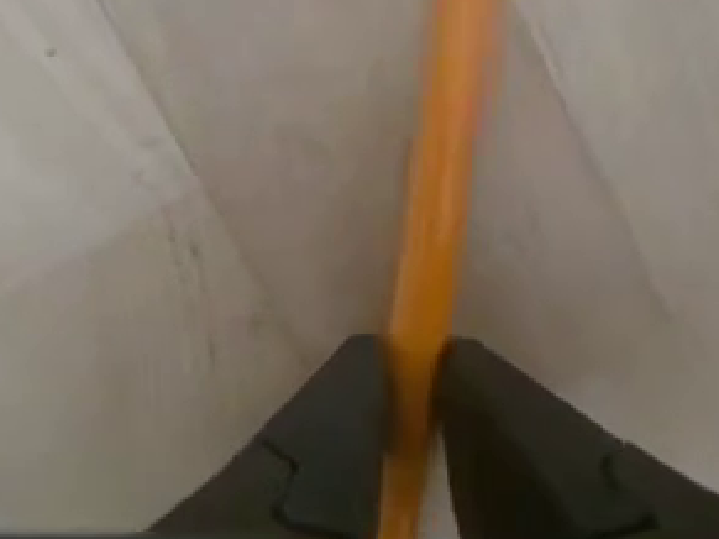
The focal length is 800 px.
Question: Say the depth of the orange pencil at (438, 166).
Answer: Estimated at 95 mm.

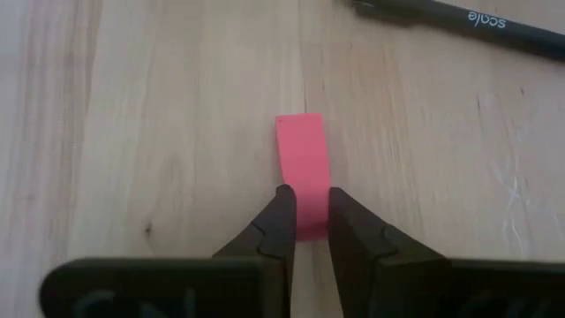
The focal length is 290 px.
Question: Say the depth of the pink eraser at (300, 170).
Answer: Estimated at 110 mm.

